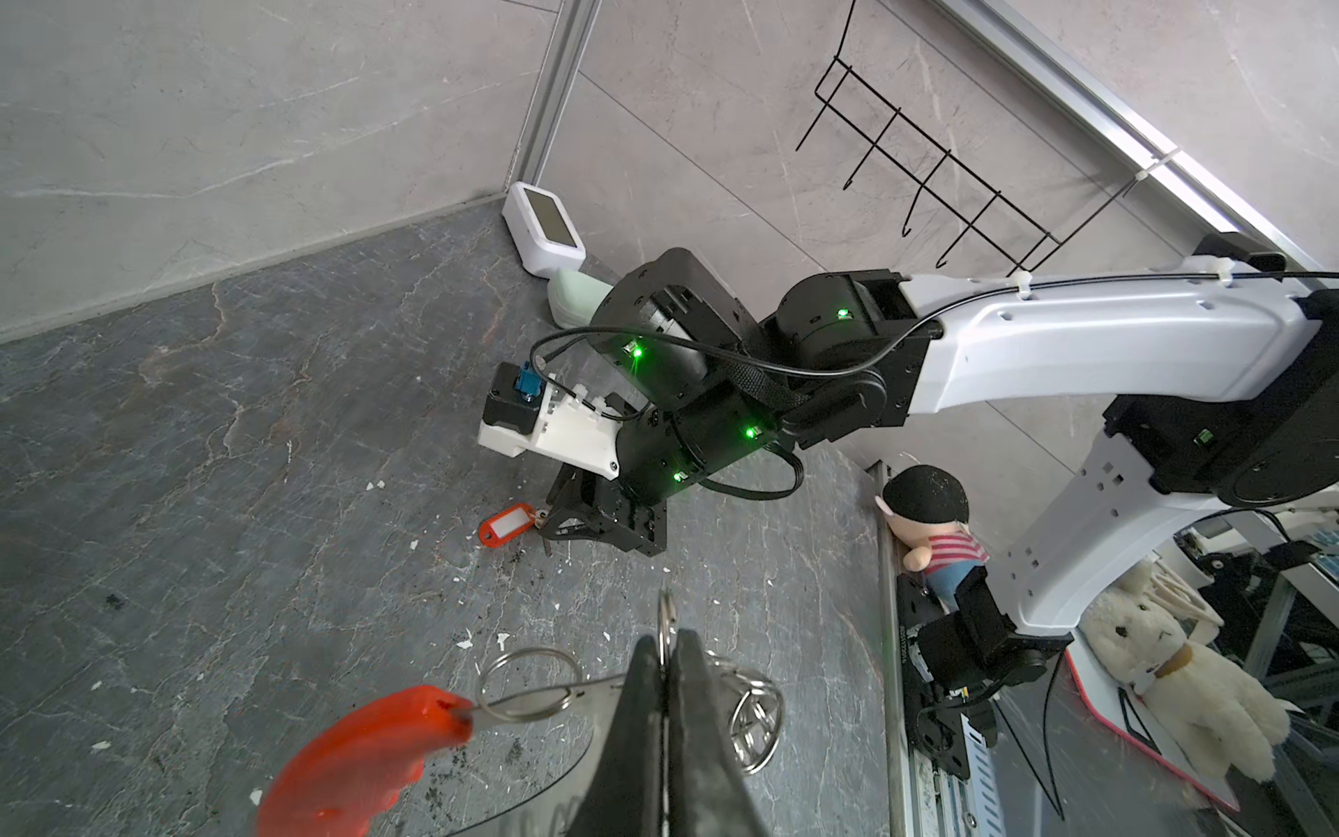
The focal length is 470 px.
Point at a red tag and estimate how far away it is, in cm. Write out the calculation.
Position in the image: (513, 521)
Edges: (480, 540), (533, 512)
Apparent size = √((533 - 480)² + (540 - 512)²) = 60 px
Physical size ≈ 4.6 cm
Depth = focal length × physical size / apparent size = 470 × 4.6 / 60 = 36.0 cm
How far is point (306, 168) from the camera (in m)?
0.423
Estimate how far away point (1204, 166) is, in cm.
50.2
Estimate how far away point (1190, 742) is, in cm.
68.0
